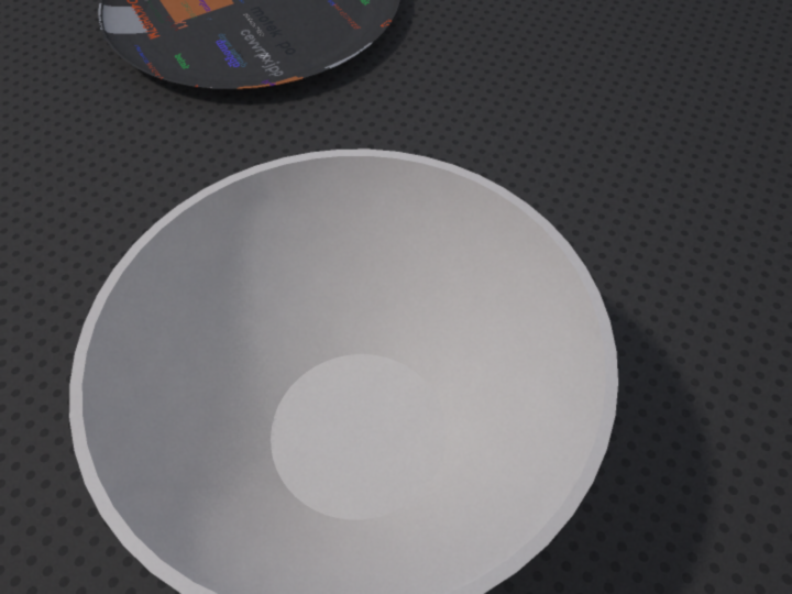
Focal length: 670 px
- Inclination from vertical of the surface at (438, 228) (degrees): 28
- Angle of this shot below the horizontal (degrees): 56
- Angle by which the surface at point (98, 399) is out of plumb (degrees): 14
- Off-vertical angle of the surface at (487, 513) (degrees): 33
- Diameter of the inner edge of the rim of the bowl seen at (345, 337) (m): 0.174
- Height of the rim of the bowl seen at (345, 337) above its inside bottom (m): 0.080
